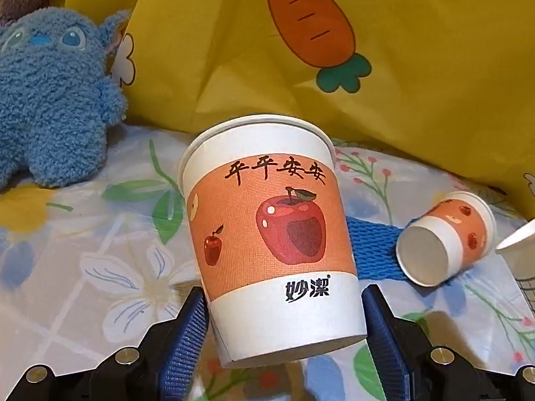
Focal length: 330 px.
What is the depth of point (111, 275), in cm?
20.1
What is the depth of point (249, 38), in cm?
31.2
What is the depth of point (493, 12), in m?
0.23
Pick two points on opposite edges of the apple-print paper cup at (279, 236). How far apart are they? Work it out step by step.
True span ≈ 5.3 cm
Endpoints: (194, 252), (345, 224)
Span in the image = √((345 - 194)² + (252 - 224)²) = 154 px
